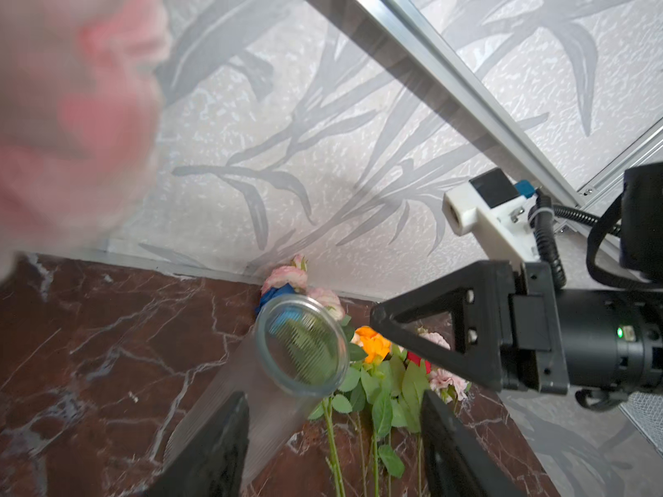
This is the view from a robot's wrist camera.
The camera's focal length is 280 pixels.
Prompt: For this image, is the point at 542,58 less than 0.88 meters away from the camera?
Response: yes

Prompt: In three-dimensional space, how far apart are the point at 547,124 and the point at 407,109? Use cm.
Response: ~28.2 centimeters

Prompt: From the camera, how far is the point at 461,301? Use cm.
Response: Roughly 17.8 centimeters.

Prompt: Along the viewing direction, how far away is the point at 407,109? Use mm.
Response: The camera is 383 millimeters from the point at 407,109.

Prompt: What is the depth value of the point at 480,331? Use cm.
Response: Depth: 15.5 centimeters.

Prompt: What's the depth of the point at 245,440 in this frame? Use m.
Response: It's 0.092 meters away.

